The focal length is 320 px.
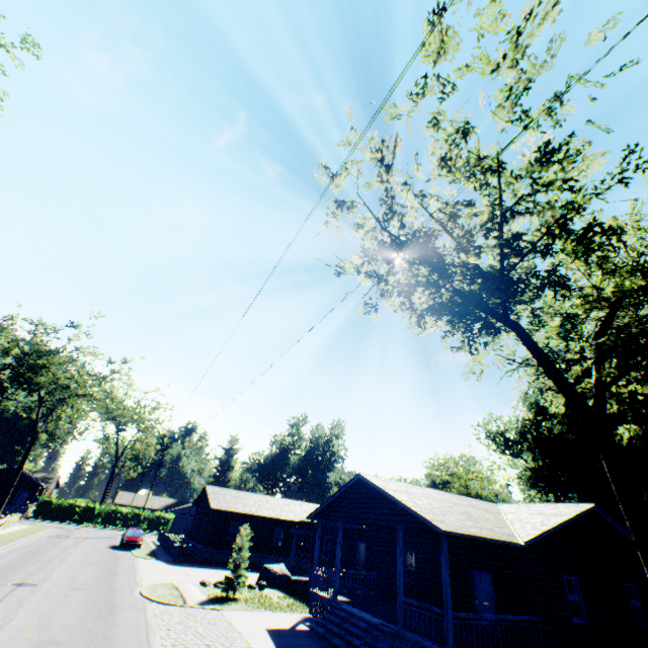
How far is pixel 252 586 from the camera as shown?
21781 millimetres

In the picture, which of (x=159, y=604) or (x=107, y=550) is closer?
(x=159, y=604)

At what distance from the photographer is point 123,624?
40.2 feet

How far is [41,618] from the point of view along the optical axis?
462 inches

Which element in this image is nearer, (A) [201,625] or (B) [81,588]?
(A) [201,625]

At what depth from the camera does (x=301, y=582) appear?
26875 millimetres

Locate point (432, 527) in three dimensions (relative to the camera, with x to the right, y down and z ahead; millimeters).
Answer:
(4099, 7646, 12203)

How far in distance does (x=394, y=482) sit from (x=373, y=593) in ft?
27.1

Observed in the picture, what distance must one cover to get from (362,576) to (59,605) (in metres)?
15.3

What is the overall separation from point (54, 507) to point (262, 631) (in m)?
56.9

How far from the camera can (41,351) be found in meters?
37.6

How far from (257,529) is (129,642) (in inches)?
1043

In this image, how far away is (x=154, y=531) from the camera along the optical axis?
5566 cm

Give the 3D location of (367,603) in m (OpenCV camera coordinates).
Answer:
(2.23, 14.50, 16.78)

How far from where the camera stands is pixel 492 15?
882 centimetres

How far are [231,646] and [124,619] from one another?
4738 millimetres

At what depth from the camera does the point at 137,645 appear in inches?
418

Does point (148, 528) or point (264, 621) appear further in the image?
point (148, 528)

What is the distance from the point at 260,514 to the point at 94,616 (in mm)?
23361

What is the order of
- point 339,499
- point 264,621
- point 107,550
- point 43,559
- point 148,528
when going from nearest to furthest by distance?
point 264,621
point 339,499
point 43,559
point 107,550
point 148,528

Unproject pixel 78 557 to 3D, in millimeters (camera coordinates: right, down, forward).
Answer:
(-18223, 17321, 24047)

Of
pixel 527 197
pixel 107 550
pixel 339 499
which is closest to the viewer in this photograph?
pixel 527 197

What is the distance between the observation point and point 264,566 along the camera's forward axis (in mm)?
24516
